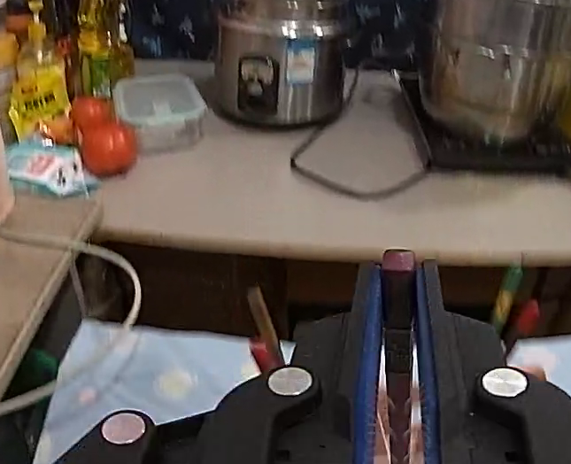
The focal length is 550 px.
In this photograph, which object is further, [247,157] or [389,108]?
[389,108]

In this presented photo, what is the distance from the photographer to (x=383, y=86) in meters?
1.159

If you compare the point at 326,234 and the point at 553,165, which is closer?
the point at 326,234

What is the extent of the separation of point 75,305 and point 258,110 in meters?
0.442

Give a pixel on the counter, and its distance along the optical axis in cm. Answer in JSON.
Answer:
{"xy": [397, 210], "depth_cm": 76.4}

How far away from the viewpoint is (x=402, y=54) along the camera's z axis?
1.173 metres

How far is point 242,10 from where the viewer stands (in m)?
0.850

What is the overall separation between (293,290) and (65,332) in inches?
14.65

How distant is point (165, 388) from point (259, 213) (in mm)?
297

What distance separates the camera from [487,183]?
0.834 meters

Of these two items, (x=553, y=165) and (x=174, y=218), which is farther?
(x=553, y=165)

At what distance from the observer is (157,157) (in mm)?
862

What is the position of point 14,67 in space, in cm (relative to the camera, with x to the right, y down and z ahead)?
(-46.4, -24.5, 80.1)

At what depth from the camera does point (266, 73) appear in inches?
34.37

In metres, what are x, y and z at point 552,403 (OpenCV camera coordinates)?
(0.038, 0.027, 0.072)

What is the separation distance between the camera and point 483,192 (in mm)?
811

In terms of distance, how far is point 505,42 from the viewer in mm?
725

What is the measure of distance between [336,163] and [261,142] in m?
0.142
